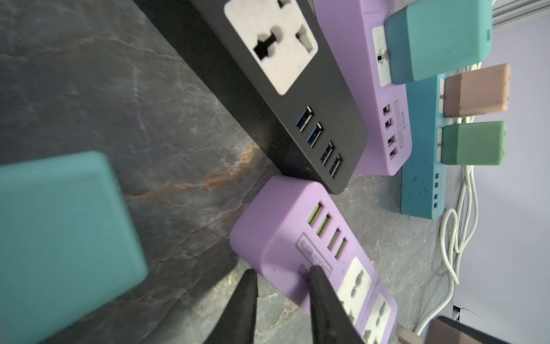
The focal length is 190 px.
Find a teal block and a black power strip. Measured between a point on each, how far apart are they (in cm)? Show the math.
Teal block: pixel (73, 261), depth ≈ 4.9 cm
Black power strip: pixel (289, 101), depth ≈ 8.3 cm
Difference in the image plane ≈ 7.5 cm
Depth difference = 8.3 - 4.9 = 3.4 cm
Distance = √(difference in the image plane² + depth difference²) = √(7.5² + 3.4²) = 8.2 cm
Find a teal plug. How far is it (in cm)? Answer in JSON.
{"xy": [438, 32], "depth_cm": 10.8}
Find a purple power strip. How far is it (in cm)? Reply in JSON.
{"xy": [291, 232], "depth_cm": 8.7}
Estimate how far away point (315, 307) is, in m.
0.074
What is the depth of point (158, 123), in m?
0.081
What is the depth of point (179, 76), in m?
0.084
